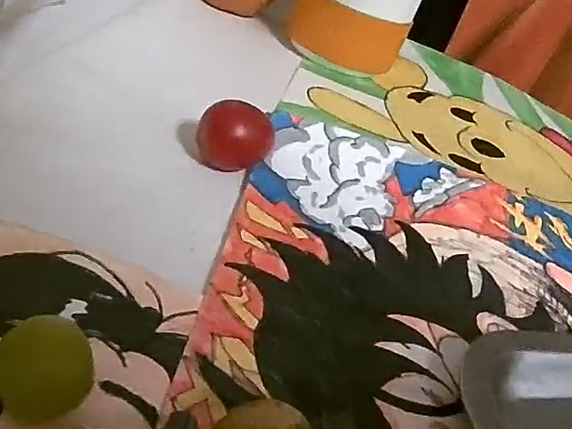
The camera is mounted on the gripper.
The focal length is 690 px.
Input: What's the red cherry-like fruit at pixel (237, 136)'s width, in centimetres?
Output: 3.3 cm.
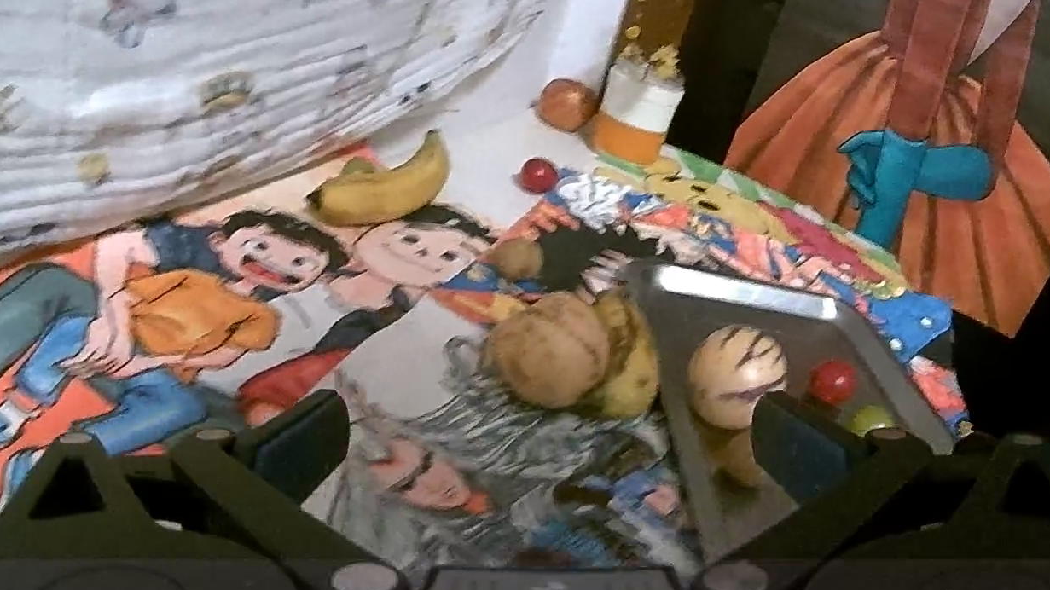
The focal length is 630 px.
Input: What's the brownish round fruit at pixel (551, 350)'s width, in centimetres?
Output: 4.9 cm.
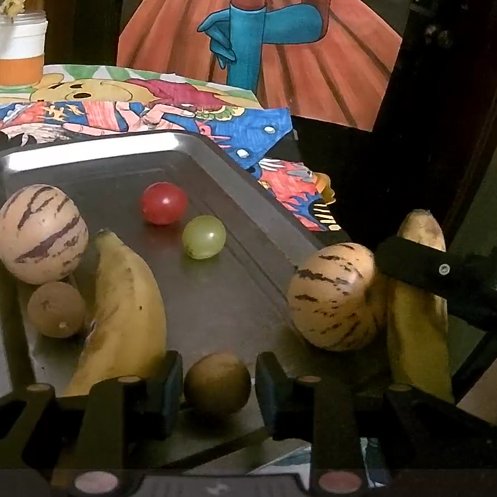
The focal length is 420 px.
Input: What's the red cherry tomato at pixel (163, 203)'s width, in centimetres?
Output: 3.1 cm.
